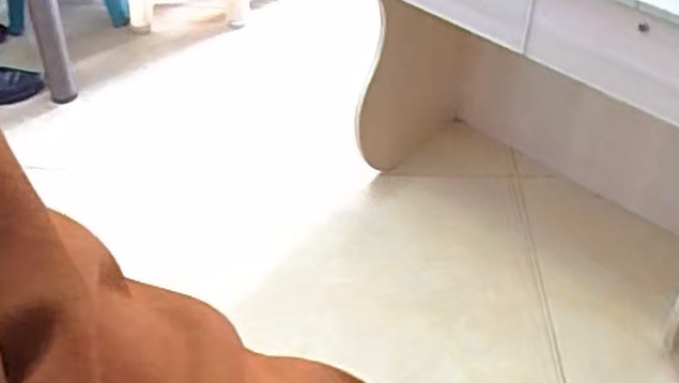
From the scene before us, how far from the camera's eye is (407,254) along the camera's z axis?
1867mm

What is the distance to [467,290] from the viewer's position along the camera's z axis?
179.7 centimetres

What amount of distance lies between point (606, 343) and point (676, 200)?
40.6 cm

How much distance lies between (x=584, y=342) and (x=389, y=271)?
46.1 centimetres

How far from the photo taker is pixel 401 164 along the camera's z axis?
2.011 meters

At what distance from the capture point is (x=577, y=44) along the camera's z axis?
1.243 m

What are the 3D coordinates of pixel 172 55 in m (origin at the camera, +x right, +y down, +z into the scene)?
(-0.519, -0.435, 2.459)

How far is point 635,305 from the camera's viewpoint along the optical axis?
170.1 centimetres

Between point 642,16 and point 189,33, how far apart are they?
1.556 metres

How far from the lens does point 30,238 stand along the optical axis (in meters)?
0.187

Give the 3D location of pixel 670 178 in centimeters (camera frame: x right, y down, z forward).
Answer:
(79.1, -3.4, 181.5)

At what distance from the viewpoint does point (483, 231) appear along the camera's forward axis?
6.110 feet

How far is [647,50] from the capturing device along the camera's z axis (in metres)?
1.176

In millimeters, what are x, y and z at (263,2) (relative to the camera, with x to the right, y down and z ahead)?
(-237, -603, 2438)

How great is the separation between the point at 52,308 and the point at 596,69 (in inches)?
47.15

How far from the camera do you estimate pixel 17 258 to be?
0.605ft

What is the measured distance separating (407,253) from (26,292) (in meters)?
1.708
